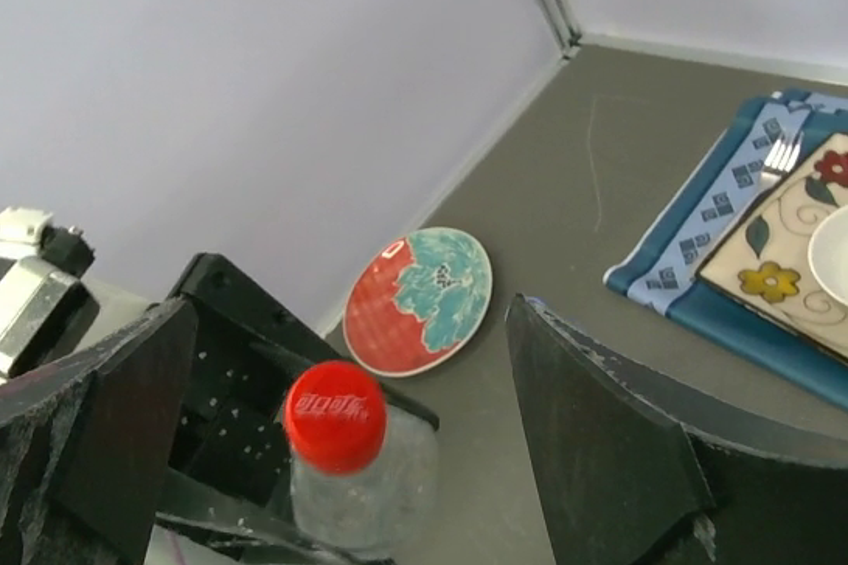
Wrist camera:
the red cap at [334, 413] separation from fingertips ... 43 mm
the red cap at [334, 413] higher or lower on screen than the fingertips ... lower
